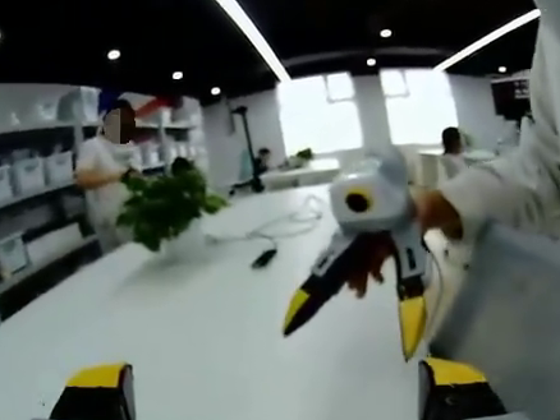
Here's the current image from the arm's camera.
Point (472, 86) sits 411 cm from the camera.
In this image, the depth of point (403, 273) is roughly 22 cm.
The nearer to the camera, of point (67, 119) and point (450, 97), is point (67, 119).
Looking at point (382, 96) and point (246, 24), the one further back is point (382, 96).
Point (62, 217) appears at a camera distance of 216 cm.
